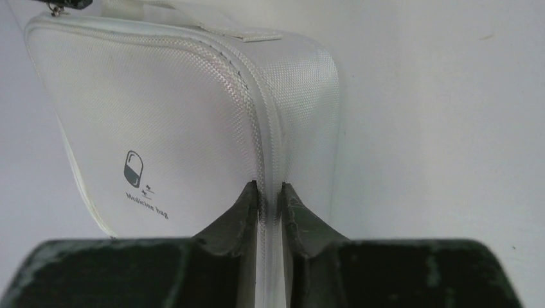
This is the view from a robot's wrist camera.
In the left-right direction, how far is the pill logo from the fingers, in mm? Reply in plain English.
Estimate: 99 millimetres left.
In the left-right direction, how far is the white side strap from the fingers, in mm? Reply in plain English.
Estimate: 70 millimetres left.
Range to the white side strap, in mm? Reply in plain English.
Somewhere near 231 millimetres.
